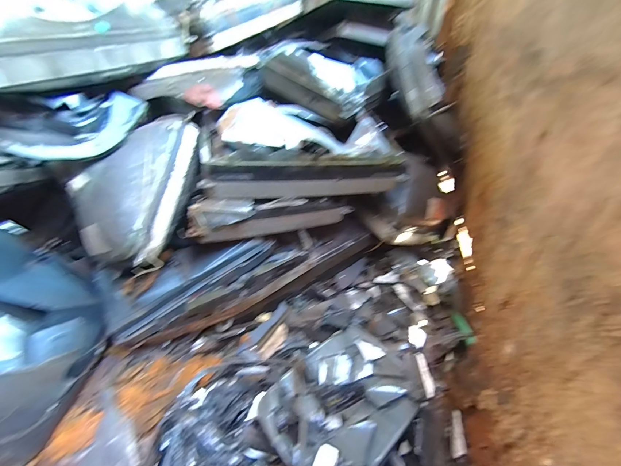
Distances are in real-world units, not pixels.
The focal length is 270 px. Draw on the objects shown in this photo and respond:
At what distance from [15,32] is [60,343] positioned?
1.690 feet

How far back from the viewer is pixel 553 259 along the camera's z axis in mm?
397

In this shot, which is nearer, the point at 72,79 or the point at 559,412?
the point at 559,412

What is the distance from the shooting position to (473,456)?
0.501m

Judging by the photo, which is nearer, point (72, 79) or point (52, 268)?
point (72, 79)

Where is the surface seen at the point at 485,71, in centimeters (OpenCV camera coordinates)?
(50.6, -46.7, 79.2)

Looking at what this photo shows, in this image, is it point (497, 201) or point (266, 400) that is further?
point (497, 201)

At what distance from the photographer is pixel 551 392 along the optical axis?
353 mm

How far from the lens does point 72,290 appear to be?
603mm

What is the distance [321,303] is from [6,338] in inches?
23.76

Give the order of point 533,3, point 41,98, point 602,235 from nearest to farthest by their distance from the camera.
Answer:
point 602,235
point 41,98
point 533,3

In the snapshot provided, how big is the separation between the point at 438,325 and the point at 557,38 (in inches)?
24.22

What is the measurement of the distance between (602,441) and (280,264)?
0.515 m

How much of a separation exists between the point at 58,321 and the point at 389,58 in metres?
1.041

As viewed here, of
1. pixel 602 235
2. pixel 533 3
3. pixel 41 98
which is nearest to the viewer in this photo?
pixel 602 235

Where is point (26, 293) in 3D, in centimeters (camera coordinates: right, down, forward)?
(-52.4, 11.1, 50.5)

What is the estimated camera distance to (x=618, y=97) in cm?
33.2

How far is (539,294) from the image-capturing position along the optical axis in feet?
1.363

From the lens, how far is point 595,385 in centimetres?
29.7

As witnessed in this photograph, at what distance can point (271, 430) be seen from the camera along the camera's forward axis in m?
0.466

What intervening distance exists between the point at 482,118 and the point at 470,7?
58.0cm

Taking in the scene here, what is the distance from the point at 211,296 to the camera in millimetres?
567

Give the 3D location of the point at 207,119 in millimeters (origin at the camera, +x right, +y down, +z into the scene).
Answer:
(-242, -264, 641)
